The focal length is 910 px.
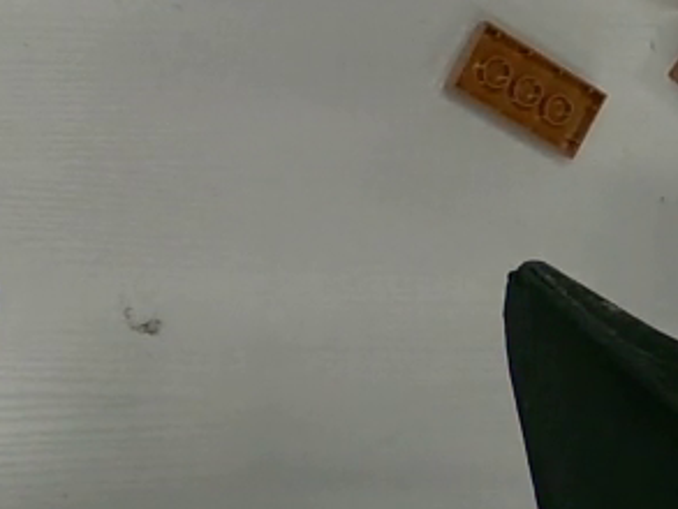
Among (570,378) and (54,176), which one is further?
(54,176)

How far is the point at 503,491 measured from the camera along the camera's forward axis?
417 millimetres

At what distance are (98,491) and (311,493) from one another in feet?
0.29

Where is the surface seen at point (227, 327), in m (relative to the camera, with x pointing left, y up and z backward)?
(0.046, -0.029, -0.374)

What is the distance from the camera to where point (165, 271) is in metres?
0.36

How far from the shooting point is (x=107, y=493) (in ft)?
1.23

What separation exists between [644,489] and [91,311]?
0.29 meters

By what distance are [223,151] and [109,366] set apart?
0.322 feet

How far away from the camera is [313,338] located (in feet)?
1.26

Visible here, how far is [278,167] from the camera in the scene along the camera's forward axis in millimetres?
367

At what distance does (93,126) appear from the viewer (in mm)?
346

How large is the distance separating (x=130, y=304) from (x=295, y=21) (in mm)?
131

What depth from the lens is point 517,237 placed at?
1.305 feet

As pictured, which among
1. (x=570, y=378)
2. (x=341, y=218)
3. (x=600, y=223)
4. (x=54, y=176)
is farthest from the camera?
(x=600, y=223)

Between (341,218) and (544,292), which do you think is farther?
(341,218)

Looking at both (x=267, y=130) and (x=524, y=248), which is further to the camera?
(x=524, y=248)

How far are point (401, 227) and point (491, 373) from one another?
78 mm

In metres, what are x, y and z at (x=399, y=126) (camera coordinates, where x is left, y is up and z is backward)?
(-0.024, 0.054, -0.376)

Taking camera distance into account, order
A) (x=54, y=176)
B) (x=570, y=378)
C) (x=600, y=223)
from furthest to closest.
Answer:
(x=600, y=223) → (x=54, y=176) → (x=570, y=378)

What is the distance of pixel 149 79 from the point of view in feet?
1.14

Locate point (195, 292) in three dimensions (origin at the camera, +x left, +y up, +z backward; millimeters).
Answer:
(59, -15, -368)

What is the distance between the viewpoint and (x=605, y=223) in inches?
16.00

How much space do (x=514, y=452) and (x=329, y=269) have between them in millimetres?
120
